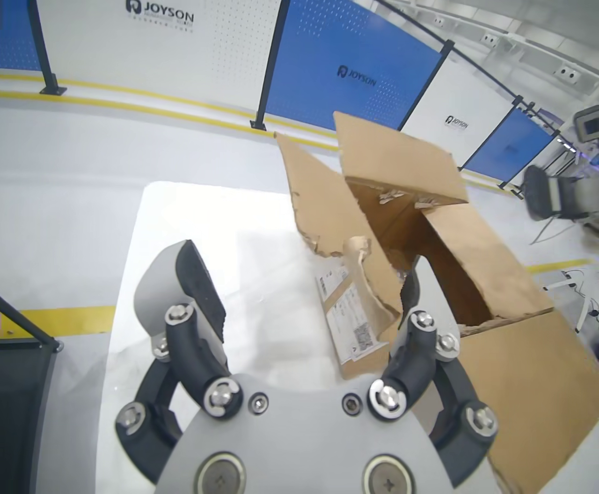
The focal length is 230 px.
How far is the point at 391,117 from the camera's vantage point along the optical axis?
7.381ft

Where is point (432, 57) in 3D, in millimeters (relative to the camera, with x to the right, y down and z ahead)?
(1122, -1678, 1858)

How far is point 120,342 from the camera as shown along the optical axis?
246mm

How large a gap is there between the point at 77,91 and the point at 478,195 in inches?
169.10

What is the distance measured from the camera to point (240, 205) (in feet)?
1.466

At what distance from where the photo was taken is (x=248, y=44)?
5.061 ft

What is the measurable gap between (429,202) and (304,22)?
75.68 inches

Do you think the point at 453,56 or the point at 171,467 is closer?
the point at 171,467

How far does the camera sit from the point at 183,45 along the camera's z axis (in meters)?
1.439

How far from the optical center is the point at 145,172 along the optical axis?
119.2 centimetres

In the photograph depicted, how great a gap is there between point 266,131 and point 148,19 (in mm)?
1046

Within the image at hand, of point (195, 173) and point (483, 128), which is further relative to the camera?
point (483, 128)

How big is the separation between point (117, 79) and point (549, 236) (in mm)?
5365

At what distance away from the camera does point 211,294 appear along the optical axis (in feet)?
0.330

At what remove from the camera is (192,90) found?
1.671m

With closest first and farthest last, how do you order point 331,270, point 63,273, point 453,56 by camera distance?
1. point 331,270
2. point 63,273
3. point 453,56

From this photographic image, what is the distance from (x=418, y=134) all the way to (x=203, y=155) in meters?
2.300

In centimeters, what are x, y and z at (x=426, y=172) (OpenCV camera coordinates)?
(22.2, -13.7, 40.6)

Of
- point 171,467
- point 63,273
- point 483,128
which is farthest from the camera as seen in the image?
point 483,128

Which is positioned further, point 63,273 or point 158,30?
point 158,30

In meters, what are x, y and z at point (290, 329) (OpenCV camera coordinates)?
(-0.021, 0.121, 0.328)

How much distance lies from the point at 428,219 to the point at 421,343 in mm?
387

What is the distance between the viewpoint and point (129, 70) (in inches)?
57.47
